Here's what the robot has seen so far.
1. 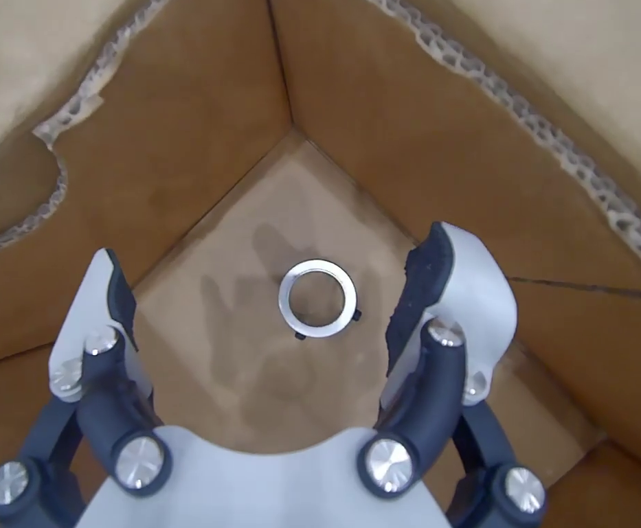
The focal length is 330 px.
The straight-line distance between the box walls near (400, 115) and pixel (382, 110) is 0.4 inches.
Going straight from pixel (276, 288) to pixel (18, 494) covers 6.8 inches.
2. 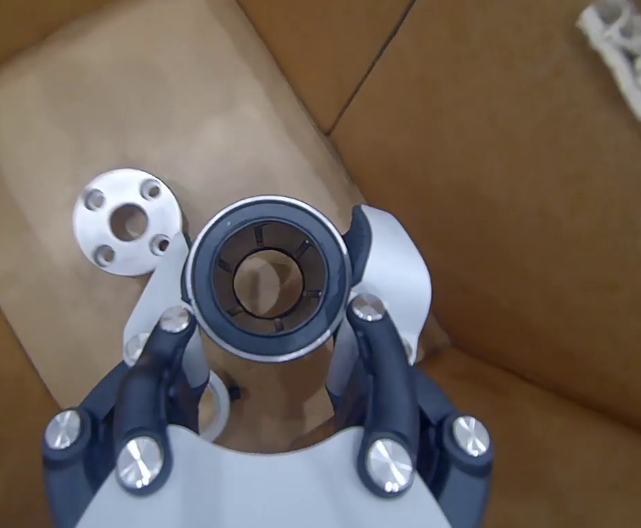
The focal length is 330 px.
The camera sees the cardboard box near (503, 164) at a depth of 3.7 inches.
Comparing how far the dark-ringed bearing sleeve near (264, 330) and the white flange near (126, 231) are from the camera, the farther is the white flange.
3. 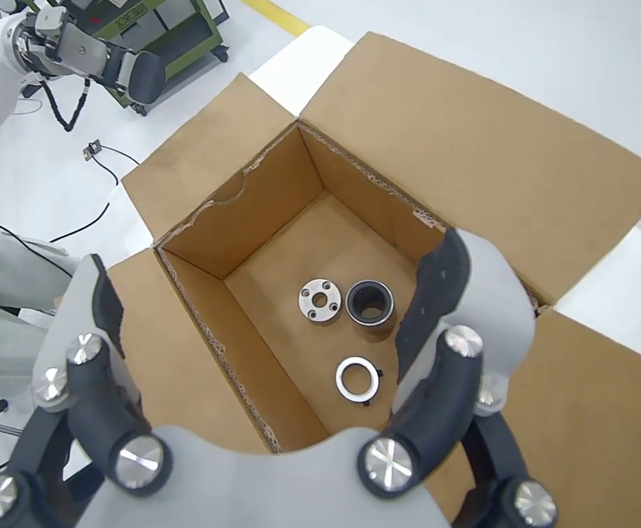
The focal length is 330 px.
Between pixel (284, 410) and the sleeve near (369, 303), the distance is 6.0 inches.
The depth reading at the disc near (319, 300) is 17.9 inches.
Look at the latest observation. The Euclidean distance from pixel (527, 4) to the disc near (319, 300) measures 62.8 inches.
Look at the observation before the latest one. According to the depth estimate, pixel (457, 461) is 2.7 inches from the camera.
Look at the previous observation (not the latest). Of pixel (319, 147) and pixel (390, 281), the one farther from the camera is pixel (319, 147).
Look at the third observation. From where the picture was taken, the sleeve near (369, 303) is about 15.8 inches away.
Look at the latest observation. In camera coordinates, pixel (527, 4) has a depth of 49.5 inches.
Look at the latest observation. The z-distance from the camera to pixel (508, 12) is 49.9 inches.
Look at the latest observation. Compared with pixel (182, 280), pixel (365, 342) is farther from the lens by 2.8 inches.
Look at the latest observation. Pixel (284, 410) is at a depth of 13.6 inches.
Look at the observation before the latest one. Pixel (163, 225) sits 6.4 inches from the camera.
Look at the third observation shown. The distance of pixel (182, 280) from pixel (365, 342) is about 9.3 inches.
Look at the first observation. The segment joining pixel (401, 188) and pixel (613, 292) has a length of 3.7 inches.
